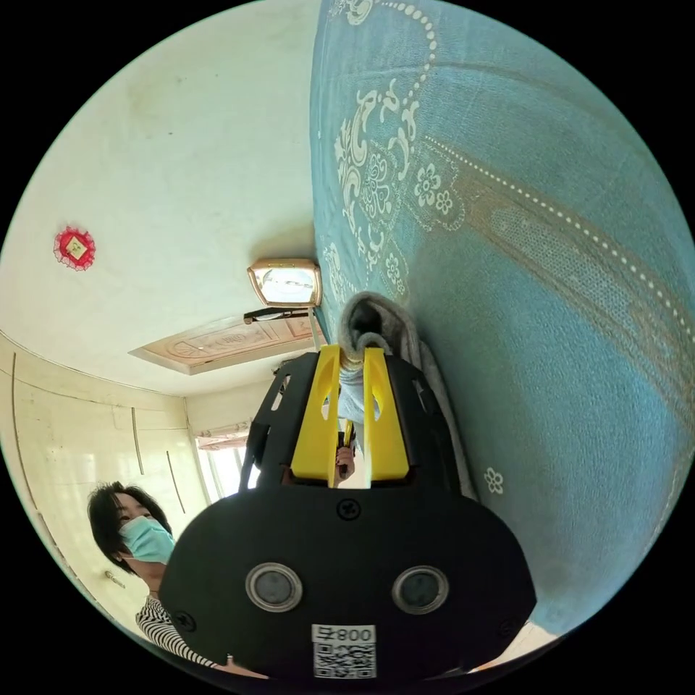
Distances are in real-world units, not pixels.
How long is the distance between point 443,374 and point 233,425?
3206 mm

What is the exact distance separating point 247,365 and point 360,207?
2162 millimetres

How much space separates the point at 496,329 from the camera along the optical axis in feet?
0.305

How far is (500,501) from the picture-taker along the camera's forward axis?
0.300ft

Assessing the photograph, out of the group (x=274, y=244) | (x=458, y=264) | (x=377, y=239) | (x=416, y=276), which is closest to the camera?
(x=458, y=264)

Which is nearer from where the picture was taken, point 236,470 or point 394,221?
point 394,221

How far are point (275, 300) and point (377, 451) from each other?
3.525 feet

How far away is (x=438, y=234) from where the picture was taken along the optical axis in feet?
0.389

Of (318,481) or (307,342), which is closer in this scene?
(318,481)

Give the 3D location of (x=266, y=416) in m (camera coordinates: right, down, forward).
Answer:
(-0.034, 0.026, 0.075)

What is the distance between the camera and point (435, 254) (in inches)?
5.06

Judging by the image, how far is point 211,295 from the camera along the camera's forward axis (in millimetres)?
867

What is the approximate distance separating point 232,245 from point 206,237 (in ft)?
0.356

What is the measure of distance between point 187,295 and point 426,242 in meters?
1.104

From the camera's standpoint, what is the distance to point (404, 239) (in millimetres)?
163

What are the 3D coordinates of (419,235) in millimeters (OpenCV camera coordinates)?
(55, -92, 139)

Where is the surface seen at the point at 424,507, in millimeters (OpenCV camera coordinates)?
(20, 43, 43)

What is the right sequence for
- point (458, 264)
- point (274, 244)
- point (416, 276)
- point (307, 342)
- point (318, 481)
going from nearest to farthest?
point (318, 481), point (458, 264), point (416, 276), point (274, 244), point (307, 342)

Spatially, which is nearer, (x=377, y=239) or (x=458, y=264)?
(x=458, y=264)

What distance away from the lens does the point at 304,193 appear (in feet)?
1.733

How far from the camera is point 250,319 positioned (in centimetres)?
121.7

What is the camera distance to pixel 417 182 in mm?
116

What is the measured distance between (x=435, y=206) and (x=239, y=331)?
166.1 centimetres
